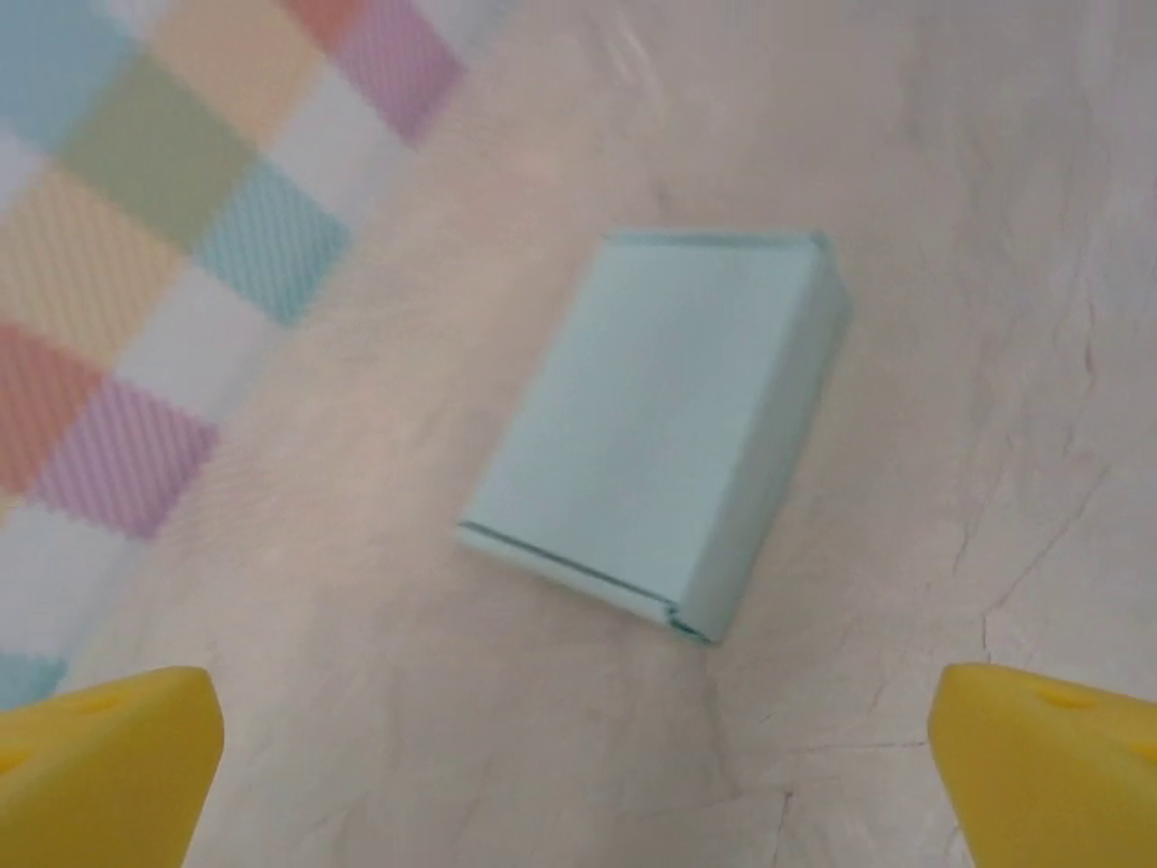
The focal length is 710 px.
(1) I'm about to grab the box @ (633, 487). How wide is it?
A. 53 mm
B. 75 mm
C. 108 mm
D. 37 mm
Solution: C. 108 mm
